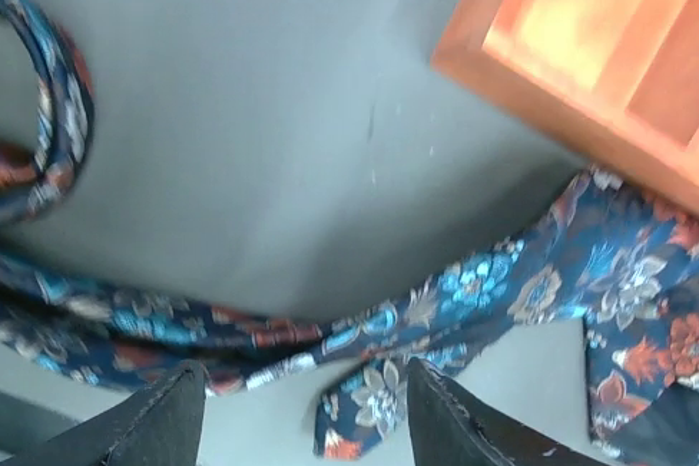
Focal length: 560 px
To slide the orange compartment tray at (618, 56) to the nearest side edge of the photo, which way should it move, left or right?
right
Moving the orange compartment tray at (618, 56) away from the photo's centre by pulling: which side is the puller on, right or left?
right
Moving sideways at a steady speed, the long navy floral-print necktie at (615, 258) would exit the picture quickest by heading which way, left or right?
right
